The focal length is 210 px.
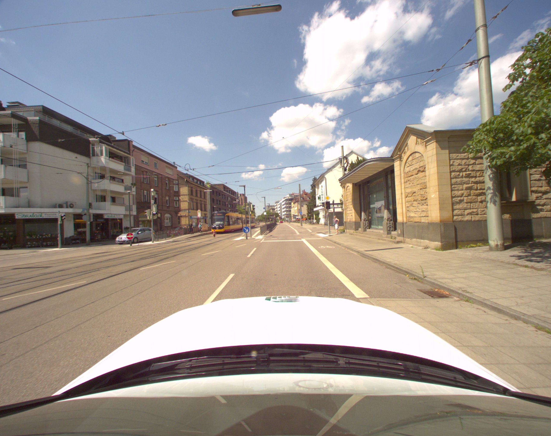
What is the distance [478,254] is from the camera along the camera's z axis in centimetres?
676

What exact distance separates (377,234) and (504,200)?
18.9ft

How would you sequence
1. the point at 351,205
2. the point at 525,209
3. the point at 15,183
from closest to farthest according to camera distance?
the point at 525,209
the point at 351,205
the point at 15,183

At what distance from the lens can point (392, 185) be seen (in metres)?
12.1

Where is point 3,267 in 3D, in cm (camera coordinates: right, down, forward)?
(-1282, 230, 1006)

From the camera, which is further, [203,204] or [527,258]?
[203,204]

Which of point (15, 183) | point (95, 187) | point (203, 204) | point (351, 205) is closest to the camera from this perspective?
point (351, 205)

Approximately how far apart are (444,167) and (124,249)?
19.7 m

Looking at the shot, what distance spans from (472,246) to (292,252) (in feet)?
23.1

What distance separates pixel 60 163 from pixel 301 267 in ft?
95.2

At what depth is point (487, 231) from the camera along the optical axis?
279 inches

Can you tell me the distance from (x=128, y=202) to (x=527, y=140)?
128 ft

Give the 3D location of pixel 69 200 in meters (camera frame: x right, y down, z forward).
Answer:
(-22.44, -1.86, 23.07)

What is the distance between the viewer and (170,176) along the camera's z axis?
44.2 meters

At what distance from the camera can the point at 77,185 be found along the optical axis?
24.0 metres

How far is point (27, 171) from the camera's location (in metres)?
20.4

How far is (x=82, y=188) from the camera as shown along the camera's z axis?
24.7 meters

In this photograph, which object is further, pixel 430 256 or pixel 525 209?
pixel 525 209

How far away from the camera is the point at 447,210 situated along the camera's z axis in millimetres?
7775

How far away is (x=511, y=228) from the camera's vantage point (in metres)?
7.73

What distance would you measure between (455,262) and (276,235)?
52.8ft

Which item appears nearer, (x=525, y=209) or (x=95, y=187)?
(x=525, y=209)

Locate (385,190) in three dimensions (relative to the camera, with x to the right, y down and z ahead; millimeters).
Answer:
(6447, -1557, 11995)
